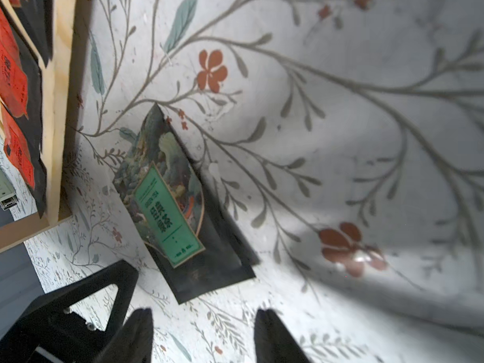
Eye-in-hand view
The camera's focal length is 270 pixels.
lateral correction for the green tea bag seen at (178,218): Left.
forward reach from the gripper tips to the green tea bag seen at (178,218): 51 millimetres.
